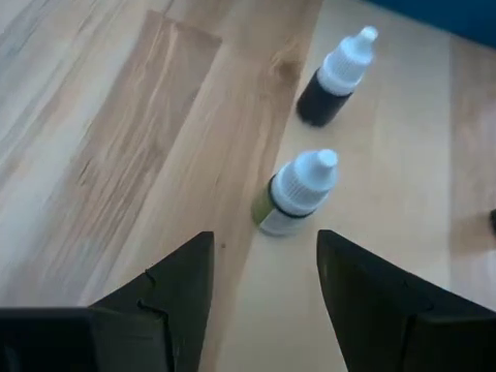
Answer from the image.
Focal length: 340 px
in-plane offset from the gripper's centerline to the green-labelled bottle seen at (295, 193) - right: 0.008 m and up: 0.018 m
